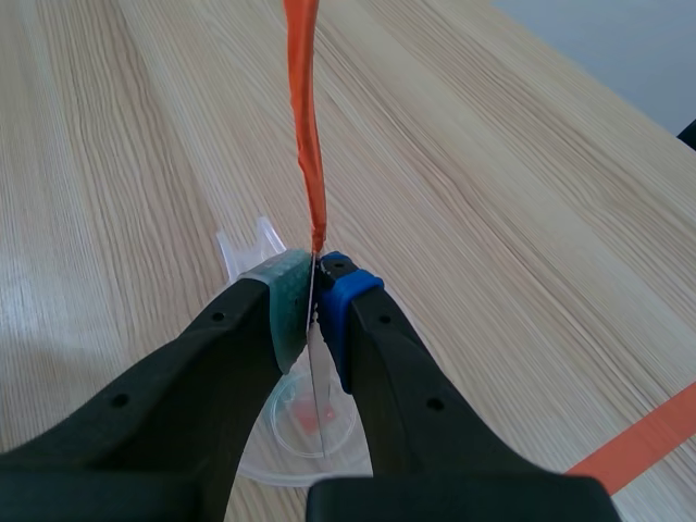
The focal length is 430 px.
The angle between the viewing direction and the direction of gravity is 33 degrees.
